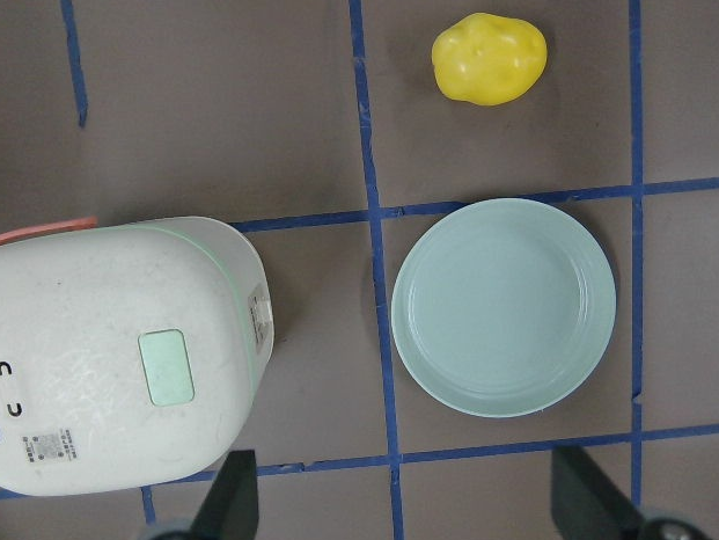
Which has the lower depth value, the spot at (186, 437) or the spot at (579, 211)?
=> The spot at (186, 437)
Depth reading at the spot at (310, 526), in centimeters?
=> 54 centimeters
Tell me the distance from the viewpoint to the spot at (118, 147). Measure in centimeters.
=> 47 centimeters
